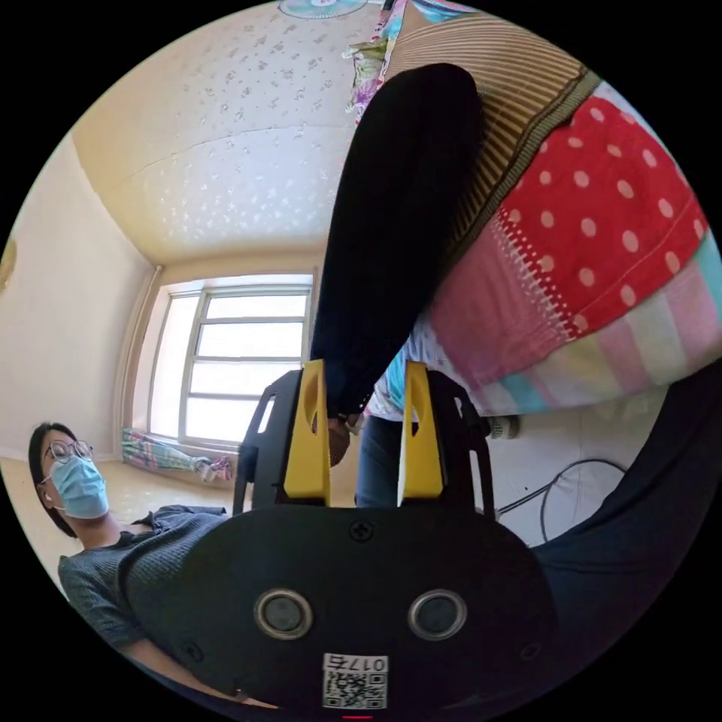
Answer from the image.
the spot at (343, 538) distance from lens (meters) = 0.042
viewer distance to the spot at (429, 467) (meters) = 0.066
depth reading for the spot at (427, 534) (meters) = 0.043
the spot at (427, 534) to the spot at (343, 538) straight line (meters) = 0.021
